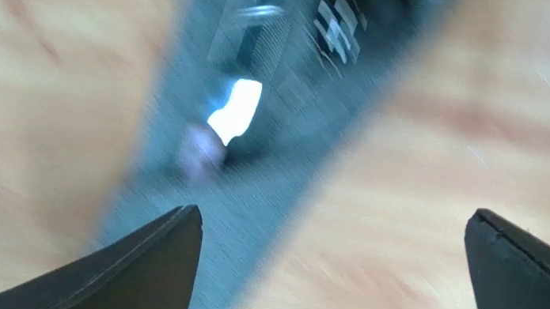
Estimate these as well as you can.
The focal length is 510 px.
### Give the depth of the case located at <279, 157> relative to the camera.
I'd estimate 23.1 centimetres.

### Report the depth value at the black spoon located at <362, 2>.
It's 19.0 centimetres away.

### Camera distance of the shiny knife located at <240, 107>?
22.5 centimetres.

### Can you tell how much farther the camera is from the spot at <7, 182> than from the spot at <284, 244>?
My estimate is 4.5 centimetres.

